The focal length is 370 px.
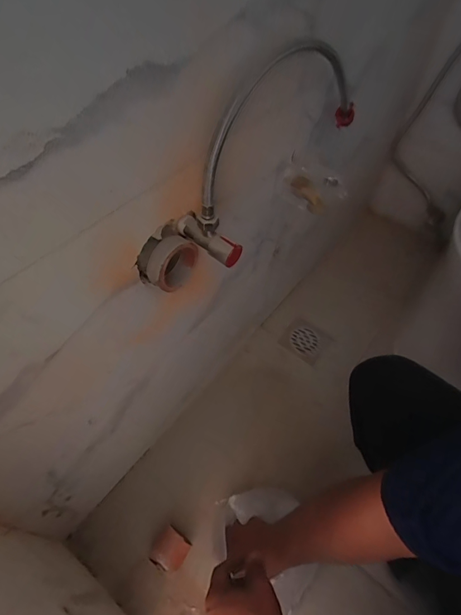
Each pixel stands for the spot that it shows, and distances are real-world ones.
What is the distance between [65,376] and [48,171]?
0.23 metres

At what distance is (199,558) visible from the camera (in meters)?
0.65

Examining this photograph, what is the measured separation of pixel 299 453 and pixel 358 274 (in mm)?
541

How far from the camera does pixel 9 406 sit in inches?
14.02

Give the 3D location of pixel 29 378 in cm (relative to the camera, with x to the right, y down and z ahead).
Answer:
(-19.6, 6.9, 36.0)

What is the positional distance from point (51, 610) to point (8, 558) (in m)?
0.07

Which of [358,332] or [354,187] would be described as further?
[354,187]

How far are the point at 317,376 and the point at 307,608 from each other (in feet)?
1.47

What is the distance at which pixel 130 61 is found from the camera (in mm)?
270

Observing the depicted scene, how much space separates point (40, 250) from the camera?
289 millimetres

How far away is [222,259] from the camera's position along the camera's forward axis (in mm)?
407

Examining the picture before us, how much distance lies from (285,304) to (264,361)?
0.18 meters

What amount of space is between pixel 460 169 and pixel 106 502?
1184 mm

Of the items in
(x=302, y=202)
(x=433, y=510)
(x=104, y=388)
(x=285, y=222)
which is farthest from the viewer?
(x=285, y=222)

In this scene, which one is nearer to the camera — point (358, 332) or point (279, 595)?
point (279, 595)

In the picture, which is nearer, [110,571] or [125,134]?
[125,134]

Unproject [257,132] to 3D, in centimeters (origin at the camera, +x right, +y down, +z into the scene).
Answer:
(3.4, -21.7, 45.9)

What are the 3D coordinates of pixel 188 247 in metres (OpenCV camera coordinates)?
(-0.048, -0.068, 0.419)

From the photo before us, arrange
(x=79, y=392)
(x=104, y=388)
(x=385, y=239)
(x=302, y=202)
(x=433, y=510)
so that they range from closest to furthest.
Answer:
1. (x=433, y=510)
2. (x=79, y=392)
3. (x=104, y=388)
4. (x=302, y=202)
5. (x=385, y=239)

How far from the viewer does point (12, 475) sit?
1.410 feet

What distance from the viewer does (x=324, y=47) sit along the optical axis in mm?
426

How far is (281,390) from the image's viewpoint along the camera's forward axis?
863 millimetres

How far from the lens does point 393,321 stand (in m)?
1.03
